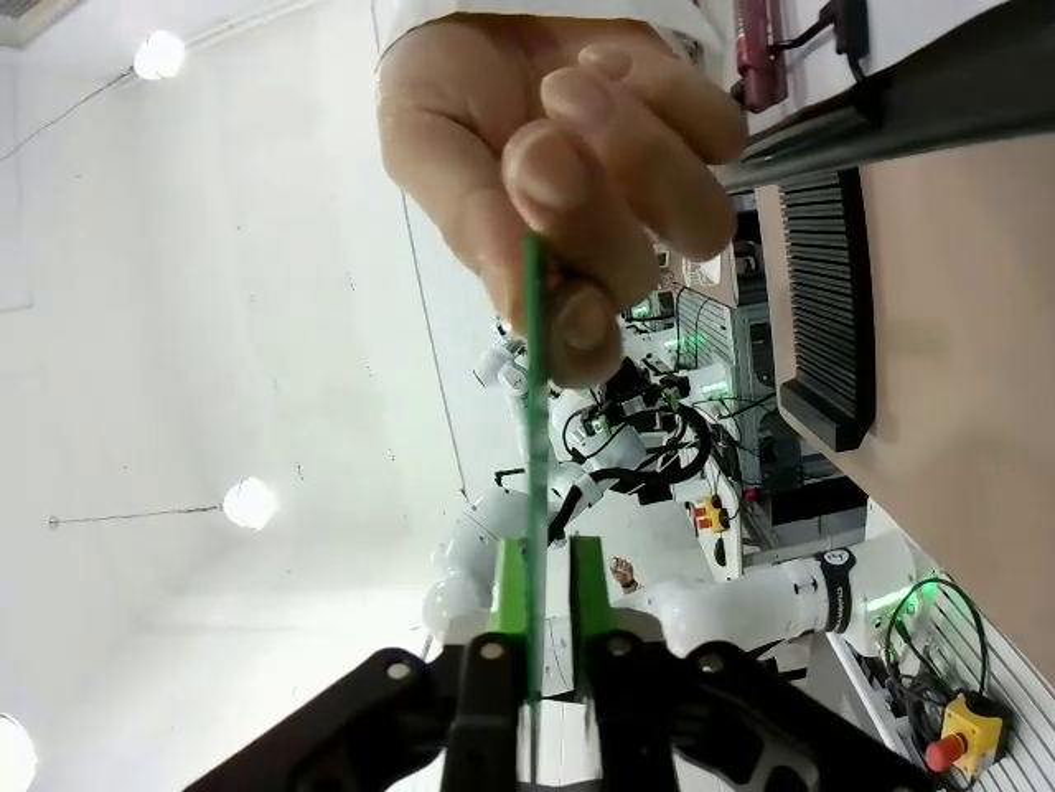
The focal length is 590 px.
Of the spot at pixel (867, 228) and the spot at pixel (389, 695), the spot at pixel (867, 228) is lower.
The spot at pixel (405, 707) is 34.4 cm above the tabletop.
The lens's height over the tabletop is 29.6 cm.
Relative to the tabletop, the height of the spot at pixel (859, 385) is 1.9 cm.
